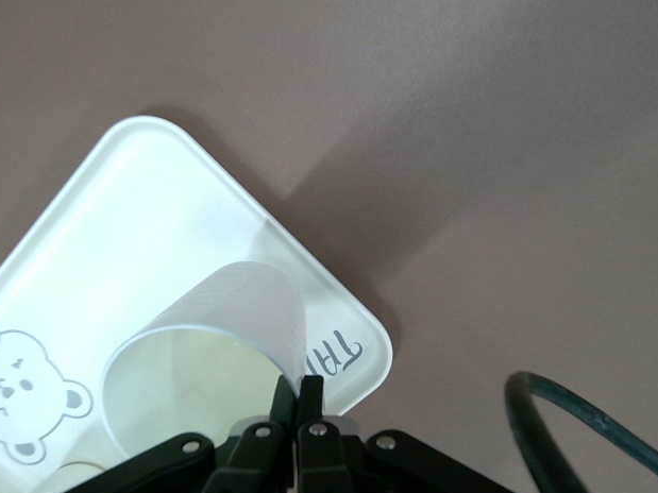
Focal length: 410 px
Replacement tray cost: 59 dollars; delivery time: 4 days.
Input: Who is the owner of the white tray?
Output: The photo does not allow me to determine who owns the tray.
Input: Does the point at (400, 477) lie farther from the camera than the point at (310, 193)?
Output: No
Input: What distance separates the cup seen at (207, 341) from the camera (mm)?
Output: 207 millimetres
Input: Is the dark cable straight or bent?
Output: It is bent.
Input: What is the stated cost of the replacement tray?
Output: The stated cost of the replacement tray is 59 dollars.
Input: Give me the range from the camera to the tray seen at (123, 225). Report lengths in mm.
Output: 254 millimetres
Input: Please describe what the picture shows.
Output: The picture shows a white cup on a white rounded tray decorated with a bear drawing, resting on a plain brownish surface, with black gripper fingers at the lower edge and a dark cable at the right.
